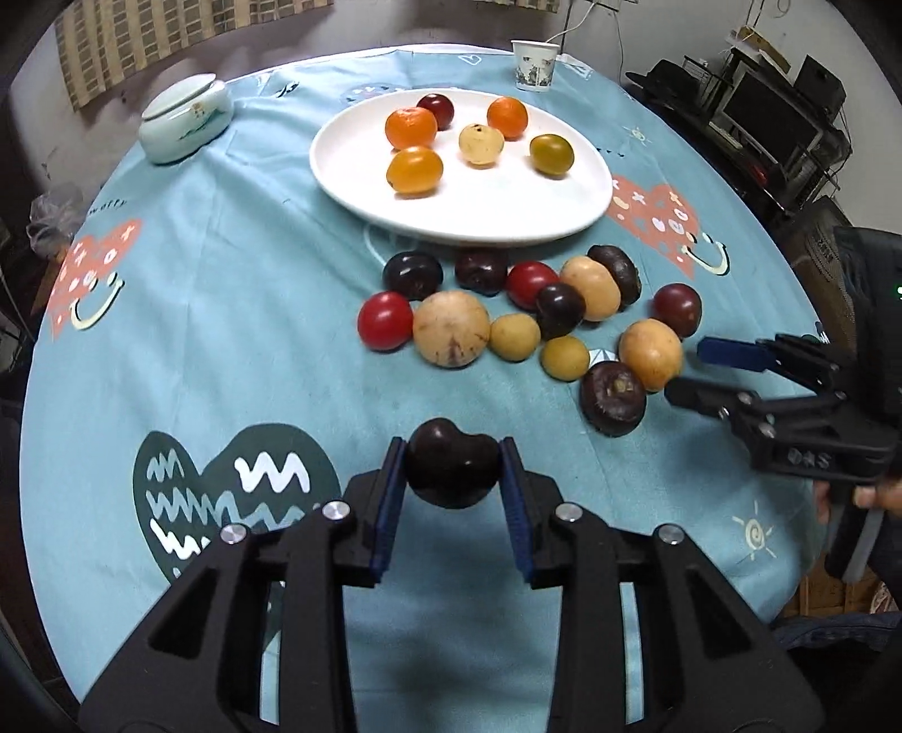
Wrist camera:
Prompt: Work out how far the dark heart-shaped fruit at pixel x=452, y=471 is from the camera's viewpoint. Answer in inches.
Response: 4.0in

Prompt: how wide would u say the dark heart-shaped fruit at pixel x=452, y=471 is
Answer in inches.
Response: 1.2in

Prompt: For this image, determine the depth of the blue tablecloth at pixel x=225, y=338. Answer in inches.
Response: 7.2in

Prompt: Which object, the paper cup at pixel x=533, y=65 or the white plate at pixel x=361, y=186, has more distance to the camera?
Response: the paper cup

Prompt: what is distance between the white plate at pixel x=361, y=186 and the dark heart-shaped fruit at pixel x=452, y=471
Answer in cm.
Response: 22.9cm

